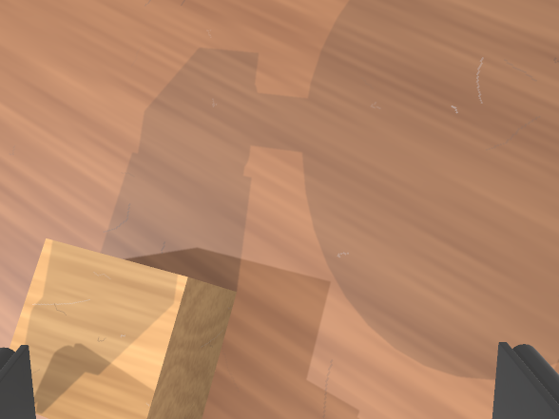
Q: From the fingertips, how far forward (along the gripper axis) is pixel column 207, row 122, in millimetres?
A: Approx. 63 millimetres.
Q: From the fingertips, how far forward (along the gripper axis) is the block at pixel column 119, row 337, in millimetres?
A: Approx. 5 millimetres.
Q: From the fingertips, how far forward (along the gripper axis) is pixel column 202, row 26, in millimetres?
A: Approx. 78 millimetres.
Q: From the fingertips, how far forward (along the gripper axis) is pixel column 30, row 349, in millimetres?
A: Approx. 9 millimetres.
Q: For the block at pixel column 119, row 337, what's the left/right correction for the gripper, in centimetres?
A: Left by 3.0 centimetres.
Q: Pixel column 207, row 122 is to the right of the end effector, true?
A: No.
